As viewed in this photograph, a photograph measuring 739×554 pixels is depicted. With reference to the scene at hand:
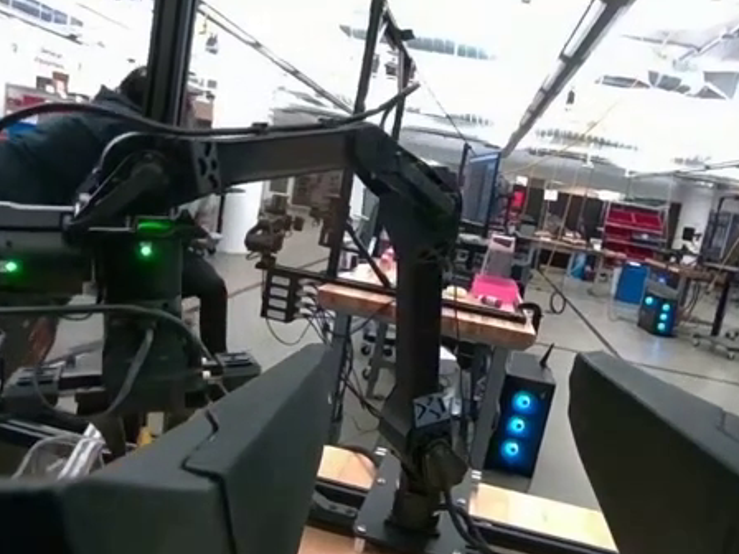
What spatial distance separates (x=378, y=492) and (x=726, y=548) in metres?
0.651

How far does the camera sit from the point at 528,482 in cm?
247.7

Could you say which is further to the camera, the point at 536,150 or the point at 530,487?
the point at 536,150

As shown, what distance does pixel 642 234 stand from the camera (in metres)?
5.515

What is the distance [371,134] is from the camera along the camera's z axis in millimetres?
474

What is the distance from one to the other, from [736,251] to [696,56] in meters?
2.030

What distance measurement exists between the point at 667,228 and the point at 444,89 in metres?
2.776

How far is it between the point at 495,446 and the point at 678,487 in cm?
258.1

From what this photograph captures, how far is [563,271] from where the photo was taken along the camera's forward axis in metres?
6.097

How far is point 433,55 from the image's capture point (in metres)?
4.745

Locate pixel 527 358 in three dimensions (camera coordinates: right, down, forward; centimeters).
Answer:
(80.1, 41.2, 267.1)

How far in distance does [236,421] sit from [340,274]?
209.6 cm

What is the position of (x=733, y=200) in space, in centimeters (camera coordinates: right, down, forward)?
(367.3, -77.5, 515.0)

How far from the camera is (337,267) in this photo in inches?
83.16

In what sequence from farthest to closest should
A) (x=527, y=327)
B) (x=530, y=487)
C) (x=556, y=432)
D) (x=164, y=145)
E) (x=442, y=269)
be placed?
(x=556, y=432) > (x=530, y=487) > (x=527, y=327) > (x=442, y=269) > (x=164, y=145)

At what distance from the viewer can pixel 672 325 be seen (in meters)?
5.521

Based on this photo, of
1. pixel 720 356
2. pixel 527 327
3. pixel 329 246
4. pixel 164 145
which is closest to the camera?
pixel 164 145

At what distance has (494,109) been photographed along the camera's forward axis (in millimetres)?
4944

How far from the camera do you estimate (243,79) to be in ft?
16.869

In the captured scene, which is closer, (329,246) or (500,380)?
(500,380)

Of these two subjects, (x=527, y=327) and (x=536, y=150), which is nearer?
(x=527, y=327)

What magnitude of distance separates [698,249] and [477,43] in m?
3.154

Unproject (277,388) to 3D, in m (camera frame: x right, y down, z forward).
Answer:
(-0.014, 0.017, 0.084)
